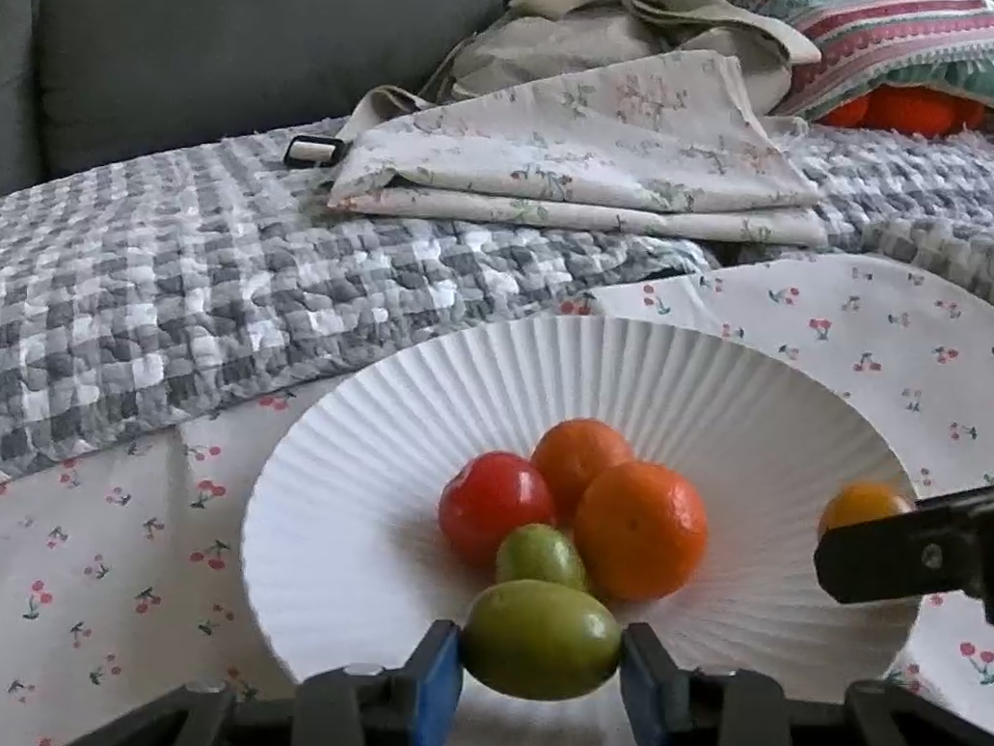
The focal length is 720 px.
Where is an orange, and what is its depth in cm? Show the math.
Location: (639, 528)
Endpoints: (613, 466), (670, 592)
Size in pixels = sqrt((670 - 613)**2 + (592 - 466)**2) = 138 px
Actual size ~ 4.1 cm
Distance from the camera = focal length * actual size / size in pixels = 720 * 4.1 / 138 = 21.4 cm
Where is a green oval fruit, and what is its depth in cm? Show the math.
Location: (538, 641)
Endpoints: (530, 698), (552, 583)
Size in pixels = sqrt((552 - 530)**2 + (698 - 583)**2) = 117 px
Actual size ~ 2.3 cm
Distance from the camera = focal length * actual size / size in pixels = 720 * 2.3 / 117 = 14.2 cm
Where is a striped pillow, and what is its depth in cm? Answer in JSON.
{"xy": [891, 18], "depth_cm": 47.9}
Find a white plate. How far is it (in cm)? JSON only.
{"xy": [350, 571], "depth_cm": 20.8}
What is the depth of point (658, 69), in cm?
48.7
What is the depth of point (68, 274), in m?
0.326
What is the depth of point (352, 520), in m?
0.226
